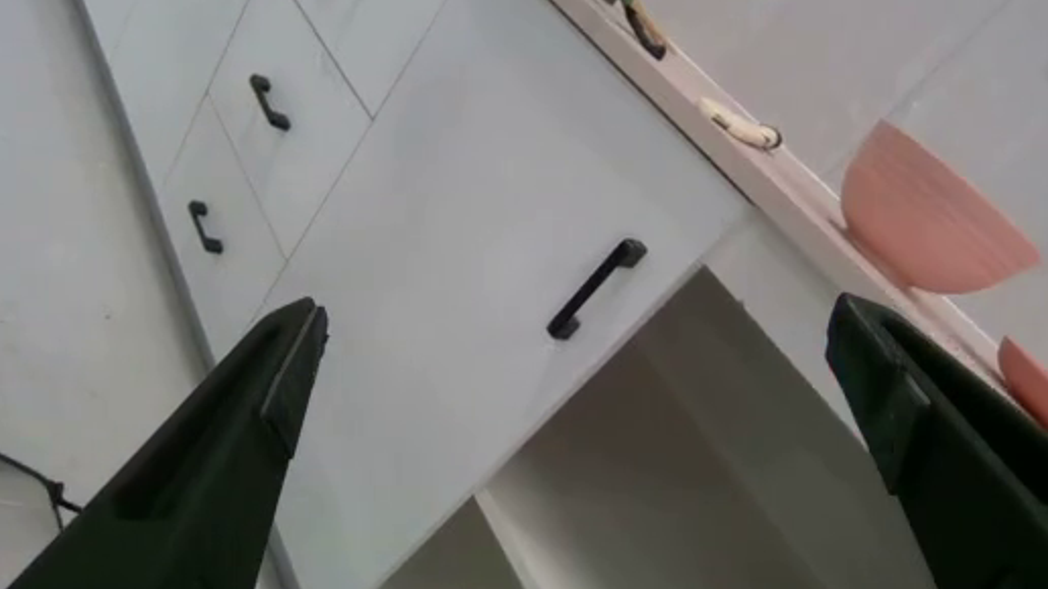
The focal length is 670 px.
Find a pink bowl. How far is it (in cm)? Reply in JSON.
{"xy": [931, 230], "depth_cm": 44.3}
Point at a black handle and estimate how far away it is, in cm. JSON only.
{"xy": [624, 258], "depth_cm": 49.2}
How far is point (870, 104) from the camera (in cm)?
96.8
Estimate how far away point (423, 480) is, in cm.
67.7
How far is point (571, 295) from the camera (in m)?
0.554
